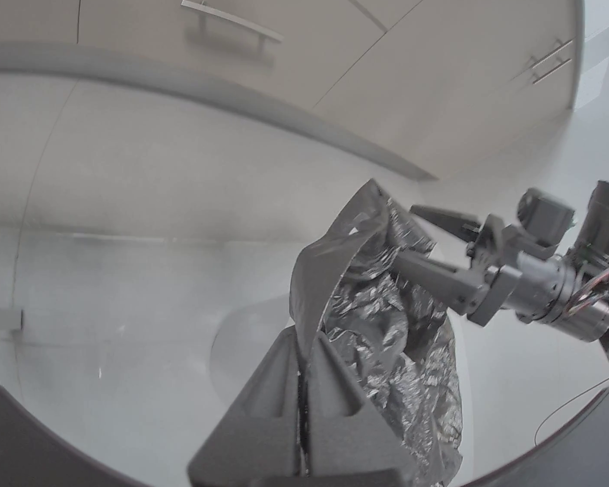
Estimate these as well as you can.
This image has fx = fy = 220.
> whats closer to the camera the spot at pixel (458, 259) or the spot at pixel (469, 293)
The spot at pixel (469, 293).
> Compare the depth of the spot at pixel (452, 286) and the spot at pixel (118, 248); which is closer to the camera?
The spot at pixel (452, 286).
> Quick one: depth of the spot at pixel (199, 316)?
Approx. 29.6 cm.
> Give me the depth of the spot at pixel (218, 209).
Approx. 36.1 cm.
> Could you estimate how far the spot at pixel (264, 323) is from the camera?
Approx. 35.2 cm.
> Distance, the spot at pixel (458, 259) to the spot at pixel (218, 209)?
Approx. 97.0 cm.
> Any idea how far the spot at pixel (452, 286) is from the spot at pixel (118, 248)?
Approx. 36.6 cm.
